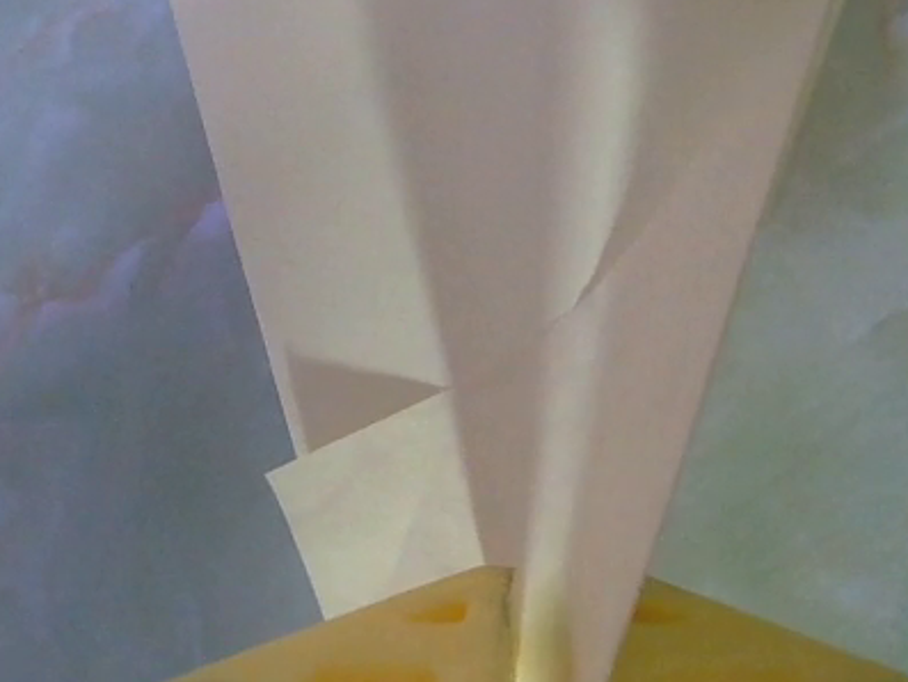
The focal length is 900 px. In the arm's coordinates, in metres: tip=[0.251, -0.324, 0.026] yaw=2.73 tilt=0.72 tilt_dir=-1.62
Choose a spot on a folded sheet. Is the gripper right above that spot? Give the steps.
Folded sheet: pixel (488, 186)
Going straight down, the gripper lands at: (568, 544)
Gap right in the picture ≈ -0.011 m
Gap up in the picture ≈ 0.043 m
Picture right, in the arm's axes = (cos(yaw), sin(yaw)) = (cos(2.73), sin(2.73)) = (-0.916, 0.400)
Picture up, in the arm's axes = (-sin(yaw), cos(yaw)) = (-0.400, -0.916)
Move = gap right · picture right + gap up · picture up = -0.011 · (-0.916, 0.400) + 0.043 · (-0.400, -0.916) = (-0.007, -0.044) m
Target = tip + move = (0.251, -0.324) + (-0.007, -0.044) = (0.244, -0.368) m
Distance to move = √((-0.007)² + (-0.044)²) = 0.045 m
Lined up (within 0.02 m)? 0.045 ≥ 0.02, so no
